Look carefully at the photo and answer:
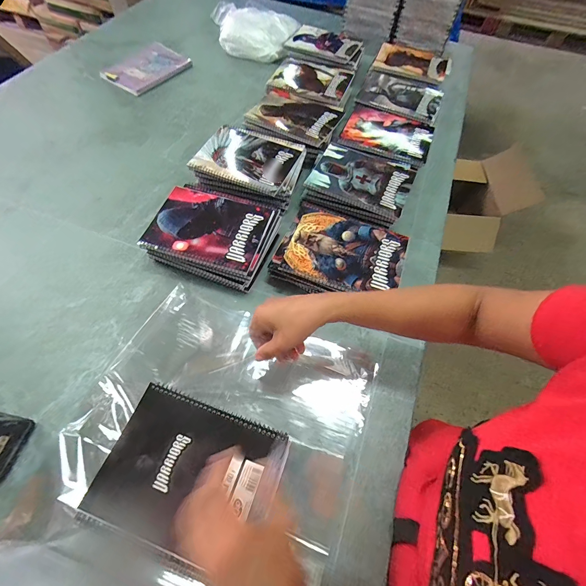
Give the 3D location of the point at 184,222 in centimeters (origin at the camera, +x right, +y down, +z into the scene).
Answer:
(-19.5, -12.7, 54.4)

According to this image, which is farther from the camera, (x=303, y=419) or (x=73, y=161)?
(x=73, y=161)

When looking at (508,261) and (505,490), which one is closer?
(505,490)

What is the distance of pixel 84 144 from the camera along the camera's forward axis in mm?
734

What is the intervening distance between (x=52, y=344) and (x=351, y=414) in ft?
1.595

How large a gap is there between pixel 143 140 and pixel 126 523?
767mm

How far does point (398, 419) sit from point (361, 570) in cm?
18.8

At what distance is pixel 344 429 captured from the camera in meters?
0.447

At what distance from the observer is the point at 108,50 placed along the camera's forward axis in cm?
109.8

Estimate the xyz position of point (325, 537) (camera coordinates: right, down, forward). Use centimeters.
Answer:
(4.2, 31.5, 39.2)

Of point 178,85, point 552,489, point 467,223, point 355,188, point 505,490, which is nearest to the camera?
point 552,489

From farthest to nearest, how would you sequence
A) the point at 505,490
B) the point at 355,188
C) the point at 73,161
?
the point at 73,161 > the point at 355,188 > the point at 505,490

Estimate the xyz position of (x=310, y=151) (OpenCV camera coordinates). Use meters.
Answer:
(0.039, -0.319, 0.685)

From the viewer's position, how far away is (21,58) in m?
1.786

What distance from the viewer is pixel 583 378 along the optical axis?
0.725 ft

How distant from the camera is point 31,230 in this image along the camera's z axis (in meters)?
0.602

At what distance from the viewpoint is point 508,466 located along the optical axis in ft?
0.736

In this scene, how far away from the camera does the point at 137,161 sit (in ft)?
2.287

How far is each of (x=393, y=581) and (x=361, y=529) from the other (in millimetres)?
56

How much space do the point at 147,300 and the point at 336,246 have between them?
1.135ft

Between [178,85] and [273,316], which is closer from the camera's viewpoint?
[273,316]

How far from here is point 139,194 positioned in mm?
657

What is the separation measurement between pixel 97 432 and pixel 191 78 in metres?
0.953
